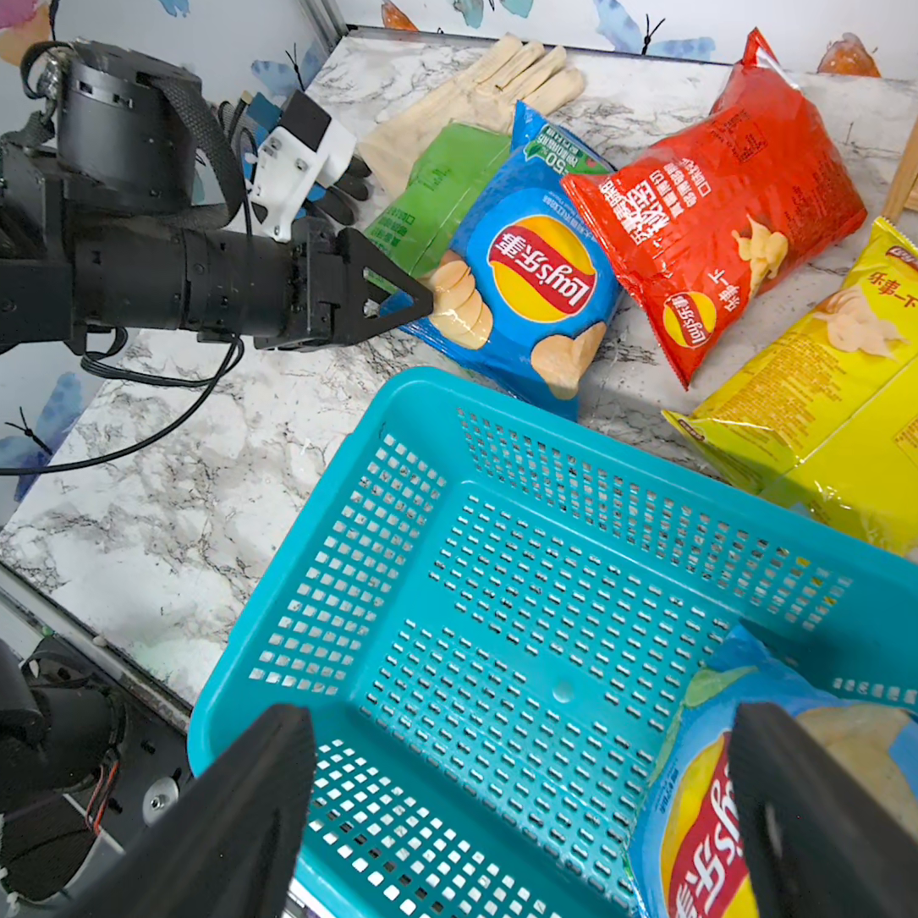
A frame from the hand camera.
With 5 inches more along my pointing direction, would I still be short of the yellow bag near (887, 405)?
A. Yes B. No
A
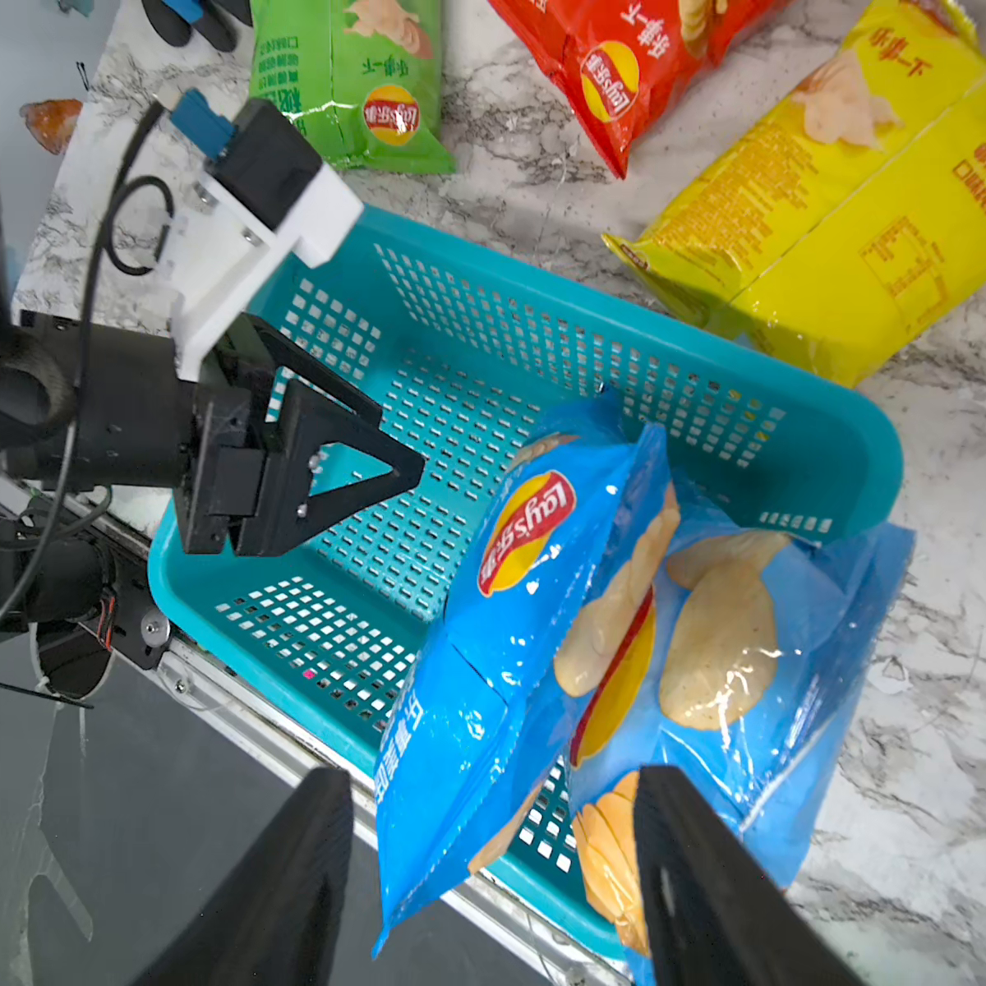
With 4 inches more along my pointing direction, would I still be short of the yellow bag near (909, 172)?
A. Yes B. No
A
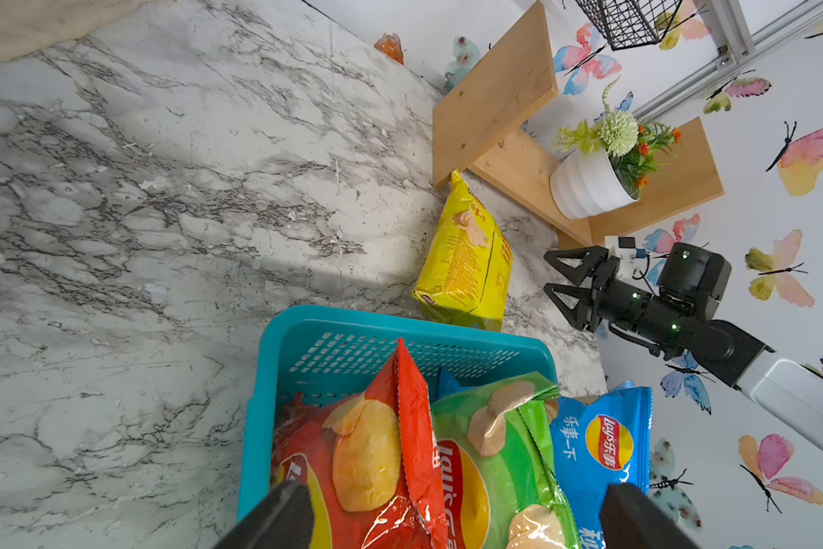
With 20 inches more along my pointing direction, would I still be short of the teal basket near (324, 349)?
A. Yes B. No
B
